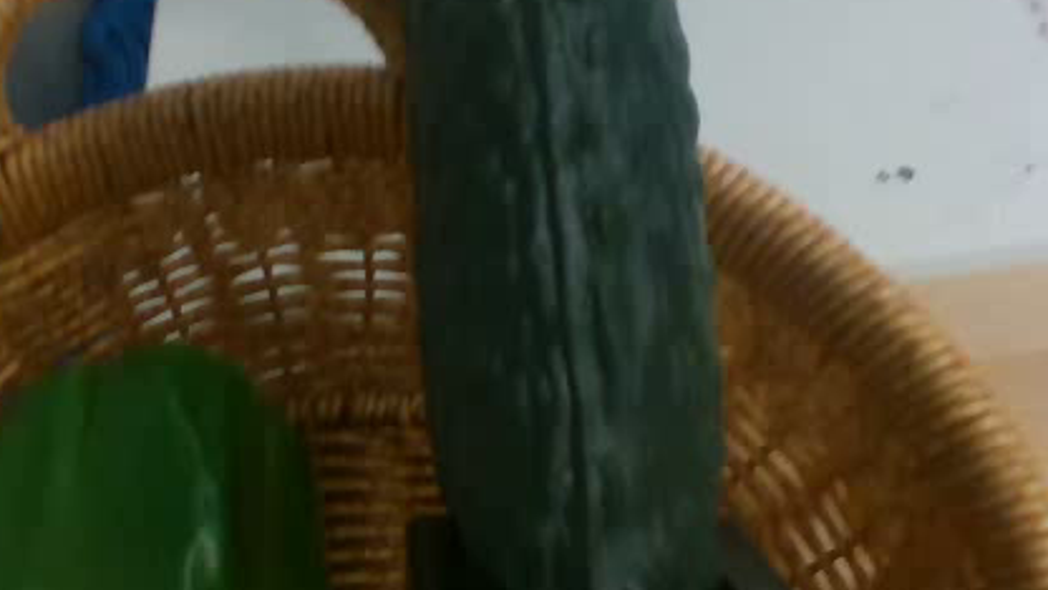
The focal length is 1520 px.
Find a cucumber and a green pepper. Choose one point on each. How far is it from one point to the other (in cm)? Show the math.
Cucumber: at (563, 263), depth ≈ 14.9 cm
Green pepper: at (127, 533), depth ≈ 26.9 cm
Offset across the image ≈ 7.2 cm
Depth offset = 26.9 - 14.9 = 12.0 cm
Total distance = √(offset across the image² + depth offset²) = √(7.2² + 12.0²) = 14.0 cm
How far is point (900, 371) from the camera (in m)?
0.248
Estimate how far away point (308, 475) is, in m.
0.311
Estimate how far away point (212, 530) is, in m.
0.267
